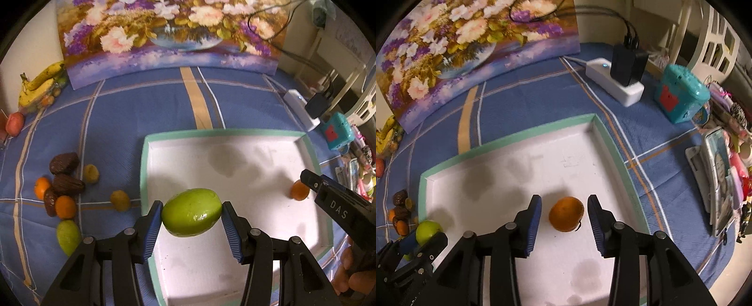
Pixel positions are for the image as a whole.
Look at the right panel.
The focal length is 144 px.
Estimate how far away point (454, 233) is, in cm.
14.1
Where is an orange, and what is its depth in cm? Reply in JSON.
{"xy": [567, 214], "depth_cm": 12.0}
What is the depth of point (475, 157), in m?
0.171
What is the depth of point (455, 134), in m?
0.207
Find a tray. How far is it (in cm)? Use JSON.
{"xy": [526, 138], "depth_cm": 17.2}
